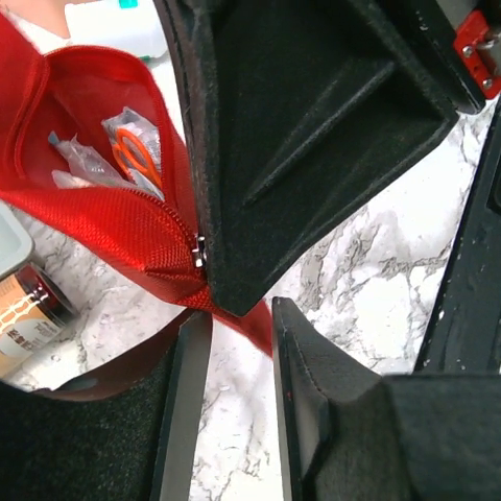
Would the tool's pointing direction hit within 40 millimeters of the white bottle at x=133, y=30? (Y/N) N
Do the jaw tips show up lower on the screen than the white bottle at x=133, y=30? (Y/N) Y
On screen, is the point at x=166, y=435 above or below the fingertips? below
